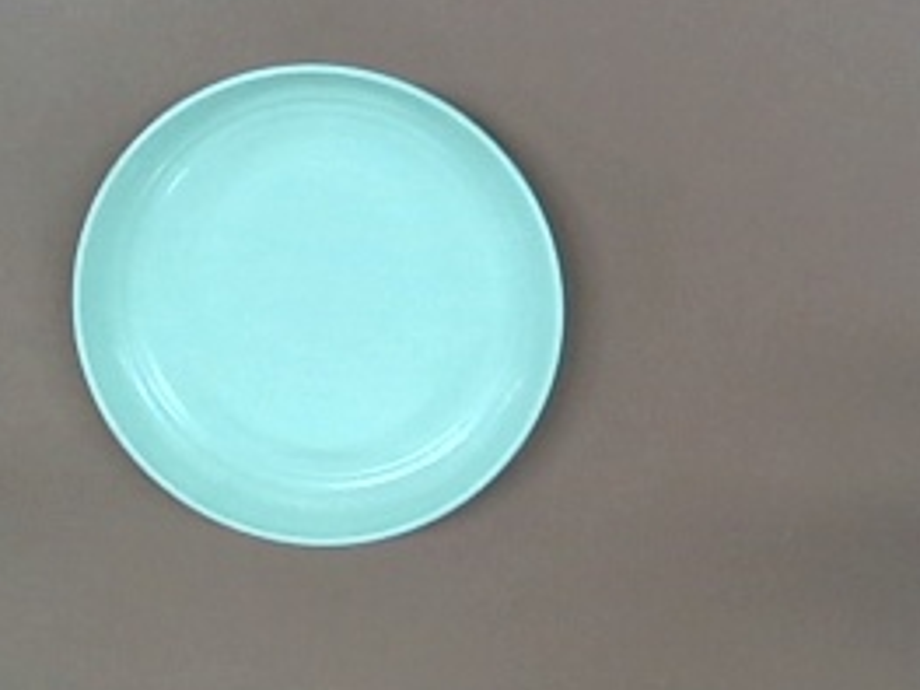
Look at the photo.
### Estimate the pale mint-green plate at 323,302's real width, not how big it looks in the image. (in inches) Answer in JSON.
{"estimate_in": 8}

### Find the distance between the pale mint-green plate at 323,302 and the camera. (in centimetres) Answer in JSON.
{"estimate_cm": 57}

